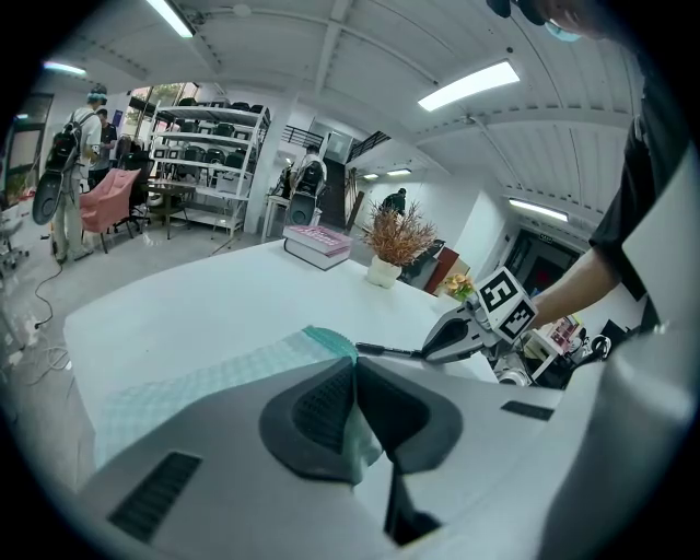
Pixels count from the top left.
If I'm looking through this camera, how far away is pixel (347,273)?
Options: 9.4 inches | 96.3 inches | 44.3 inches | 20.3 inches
20.3 inches

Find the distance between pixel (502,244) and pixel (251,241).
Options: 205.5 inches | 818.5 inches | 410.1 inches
205.5 inches

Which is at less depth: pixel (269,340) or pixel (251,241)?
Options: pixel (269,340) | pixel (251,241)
pixel (269,340)

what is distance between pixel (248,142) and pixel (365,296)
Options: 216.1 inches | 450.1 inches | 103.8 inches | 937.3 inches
103.8 inches

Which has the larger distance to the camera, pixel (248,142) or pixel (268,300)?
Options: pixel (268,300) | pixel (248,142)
pixel (248,142)

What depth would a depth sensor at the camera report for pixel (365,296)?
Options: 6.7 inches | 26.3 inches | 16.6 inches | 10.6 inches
16.6 inches

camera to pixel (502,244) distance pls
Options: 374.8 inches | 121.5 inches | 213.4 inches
121.5 inches

